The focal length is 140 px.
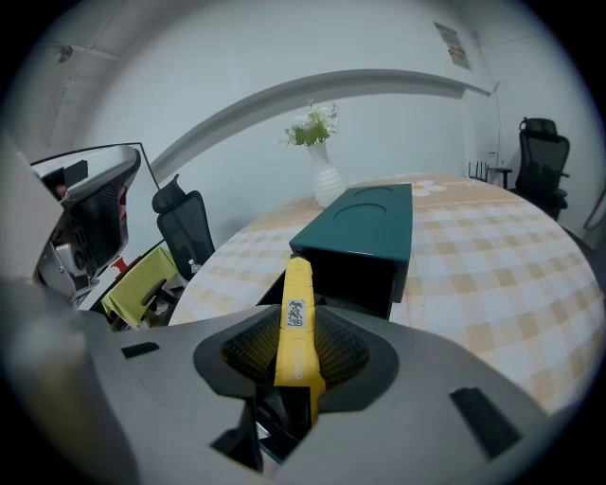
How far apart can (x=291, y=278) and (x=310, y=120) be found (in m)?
0.37

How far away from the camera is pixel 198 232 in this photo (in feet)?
2.43

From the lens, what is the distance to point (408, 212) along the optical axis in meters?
0.16

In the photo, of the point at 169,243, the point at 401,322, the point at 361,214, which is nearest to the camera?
the point at 401,322

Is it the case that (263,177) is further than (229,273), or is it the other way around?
(263,177)

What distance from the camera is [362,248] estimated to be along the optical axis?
0.461 ft

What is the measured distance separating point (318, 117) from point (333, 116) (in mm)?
89

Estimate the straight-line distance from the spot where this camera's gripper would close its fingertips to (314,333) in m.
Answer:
0.03

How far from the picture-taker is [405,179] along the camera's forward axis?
18.46 inches

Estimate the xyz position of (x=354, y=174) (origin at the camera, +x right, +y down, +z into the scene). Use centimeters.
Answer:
(44.2, -51.4, 109.1)

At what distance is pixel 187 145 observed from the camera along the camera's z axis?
89.7cm

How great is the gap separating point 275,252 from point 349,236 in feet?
0.69

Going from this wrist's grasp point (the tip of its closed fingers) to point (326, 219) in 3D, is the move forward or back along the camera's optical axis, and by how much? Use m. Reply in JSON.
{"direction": "forward", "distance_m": 0.118}

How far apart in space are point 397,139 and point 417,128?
10.30 inches

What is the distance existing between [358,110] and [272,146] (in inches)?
28.88

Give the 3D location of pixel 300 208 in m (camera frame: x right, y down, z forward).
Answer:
(-0.003, -0.109, 0.549)

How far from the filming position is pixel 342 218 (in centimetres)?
21.1

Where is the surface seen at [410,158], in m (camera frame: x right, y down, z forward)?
(0.983, -0.703, 1.005)

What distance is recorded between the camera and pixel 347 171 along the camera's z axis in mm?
1079

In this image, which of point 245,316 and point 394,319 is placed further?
point 394,319

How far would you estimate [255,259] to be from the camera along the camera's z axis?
1.103 feet

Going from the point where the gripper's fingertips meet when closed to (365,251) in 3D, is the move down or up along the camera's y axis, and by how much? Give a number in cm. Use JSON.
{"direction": "up", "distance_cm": 3.8}

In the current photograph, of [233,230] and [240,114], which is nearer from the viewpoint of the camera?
[240,114]

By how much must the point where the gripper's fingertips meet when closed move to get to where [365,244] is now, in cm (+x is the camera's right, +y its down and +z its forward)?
(7.5, -4.4, 3.7)

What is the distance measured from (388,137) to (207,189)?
1.62 meters

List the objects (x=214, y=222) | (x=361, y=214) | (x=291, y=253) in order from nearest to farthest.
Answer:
(x=361, y=214)
(x=291, y=253)
(x=214, y=222)

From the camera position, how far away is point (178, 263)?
0.81m
